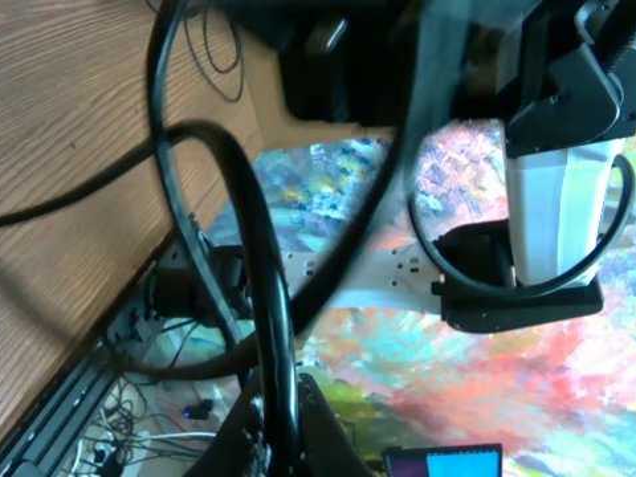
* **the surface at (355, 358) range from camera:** 55.5 inches
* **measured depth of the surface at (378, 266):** 16.9 inches
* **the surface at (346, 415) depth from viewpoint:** 62.9 inches
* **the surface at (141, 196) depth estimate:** 21.8 inches
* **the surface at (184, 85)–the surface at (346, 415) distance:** 52.1 inches
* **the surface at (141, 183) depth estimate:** 21.9 inches
